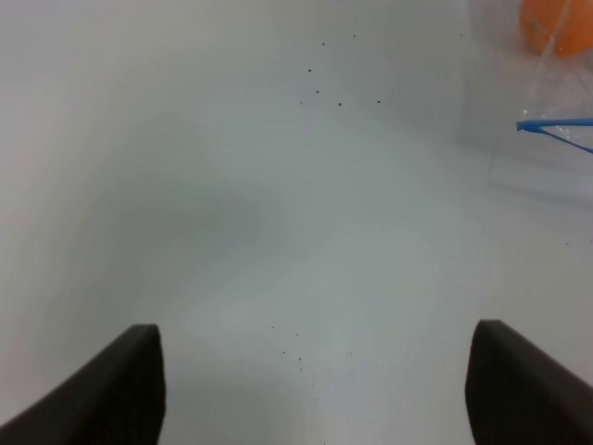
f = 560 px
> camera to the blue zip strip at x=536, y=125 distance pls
0.477 metres.
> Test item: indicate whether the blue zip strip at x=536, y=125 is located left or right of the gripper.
Right.
